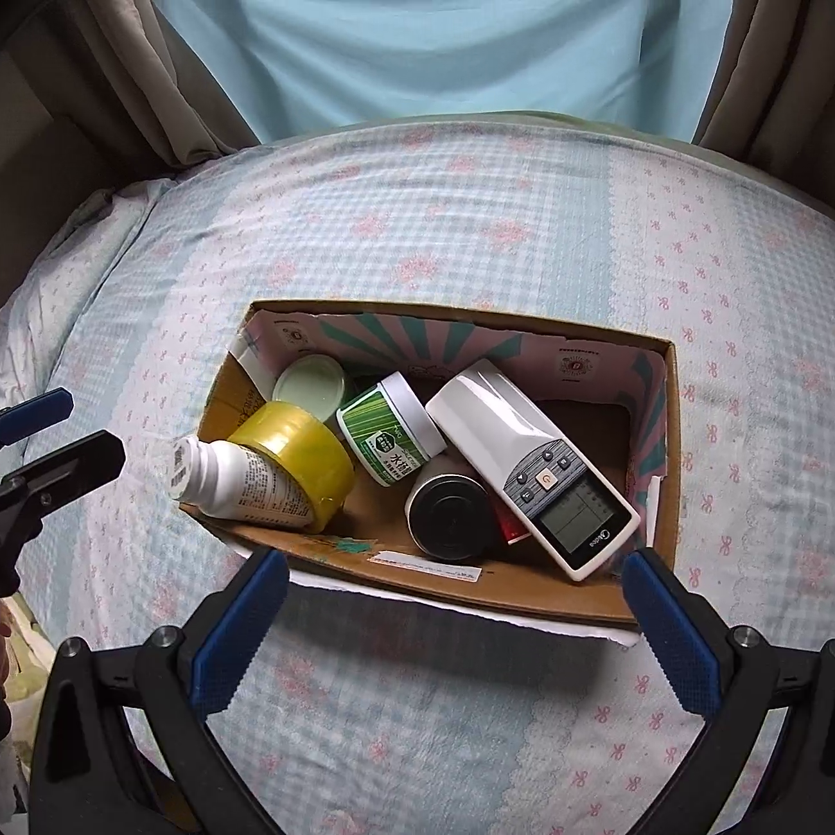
the black-lidded jar @ (451, 507) breadth:
0.054 m
estimated 3D distance, the yellow tape roll @ (299, 442) to the cardboard box @ (517, 588):
0.162 m
depth to the bedspread @ (774, 320):
0.302 m
the green-labelled jar @ (392, 426) width (real):
0.055 m
farther from viewpoint the pale green lid @ (311, 388) vs the green-labelled jar @ (392, 426):
the pale green lid
